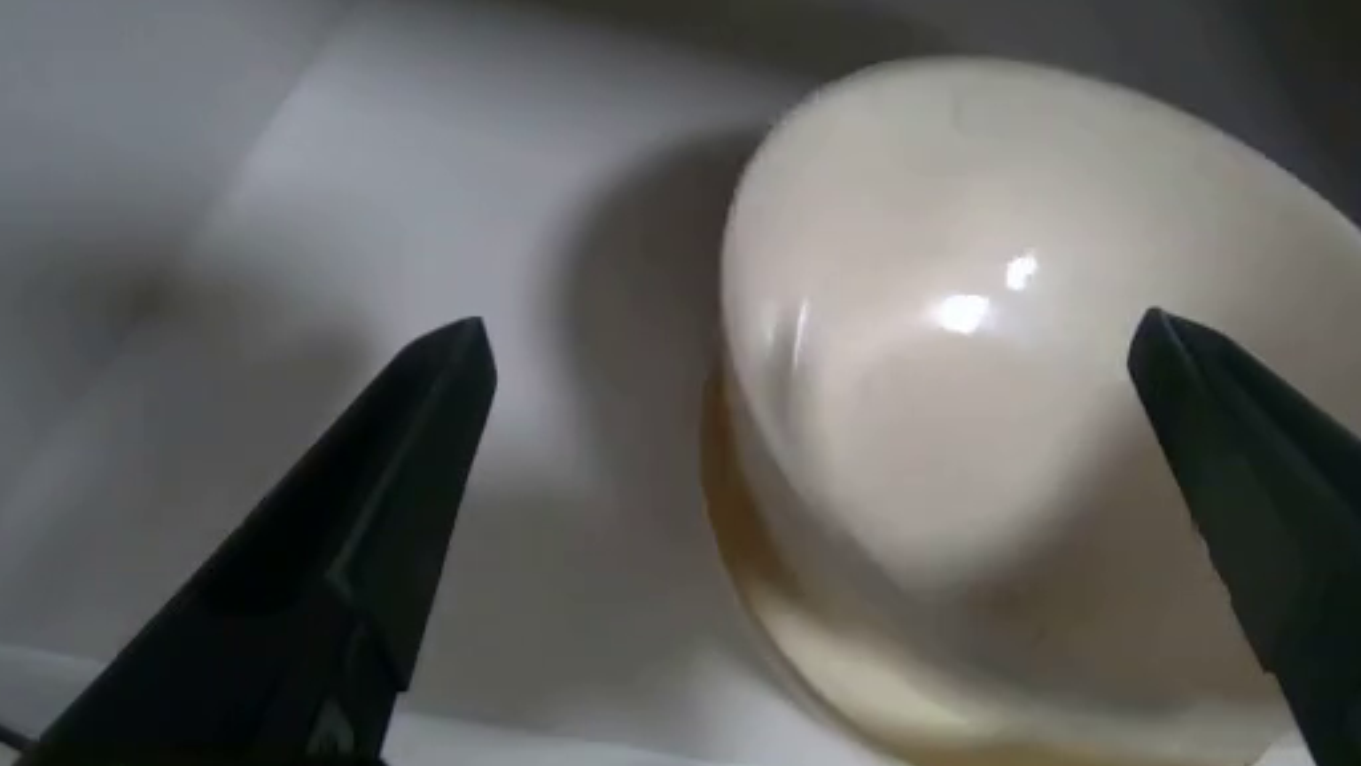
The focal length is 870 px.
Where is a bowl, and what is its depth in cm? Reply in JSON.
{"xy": [1099, 424], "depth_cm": 20.7}
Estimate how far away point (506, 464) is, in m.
0.201
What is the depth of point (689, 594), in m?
0.194
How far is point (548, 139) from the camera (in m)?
0.259
